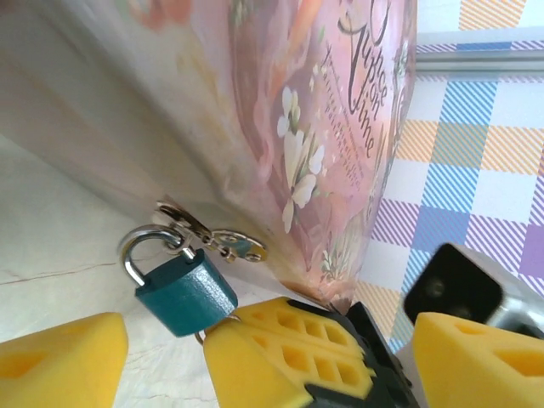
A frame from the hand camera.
Measure how far the pink tin at (339, 127) and the padlock at (185, 289) are from each other. Report lengths in centimeters. Reply in plain English.
Between the pink tin at (339, 127) and the padlock at (185, 289), the distance is 7 centimetres.

Checking: how far is the surface at (172, 325) from my camera right now? Report lengths in centimeters. Reply in plain English.
The photo places the surface at (172, 325) at a depth of 11 centimetres.

Which would the camera see as farther away: the surface at (527, 36) or the padlock at (185, 289)? Reply in plain English.
Checking the surface at (527, 36) against the padlock at (185, 289), the farther from the camera turns out to be the surface at (527, 36).

Is the surface at (505, 146) nearer the camera than the pink tin at (339, 127) is? True or false?
false

Quick one: depth of the surface at (426, 352)? Report lengths in centimeters. Reply in plain English.
From the viewpoint of this photo, the surface at (426, 352) is 9 centimetres away.

Need depth of the surface at (89, 291) from the camera. Report lengths in centimeters. Reply in plain English.
The z-distance from the camera to the surface at (89, 291) is 14 centimetres.

Check whether the distance from the camera to the surface at (61, 233) is below 8 centimetres. True or false?
false

